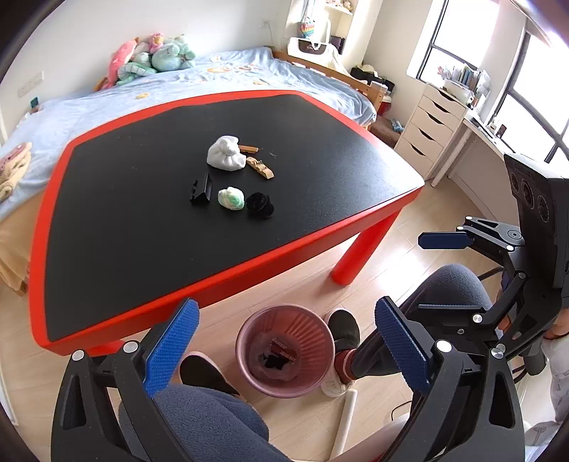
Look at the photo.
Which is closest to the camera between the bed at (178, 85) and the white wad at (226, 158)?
The white wad.
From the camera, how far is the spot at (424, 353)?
Approx. 63 millimetres.
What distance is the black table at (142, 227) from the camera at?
Approx. 217 millimetres.
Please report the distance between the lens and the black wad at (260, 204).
Approx. 244 millimetres.
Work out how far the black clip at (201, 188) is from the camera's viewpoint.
Approx. 251 millimetres.
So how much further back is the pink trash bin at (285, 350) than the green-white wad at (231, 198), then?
Approx. 336 millimetres.
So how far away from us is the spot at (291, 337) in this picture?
Approx. 595 millimetres.
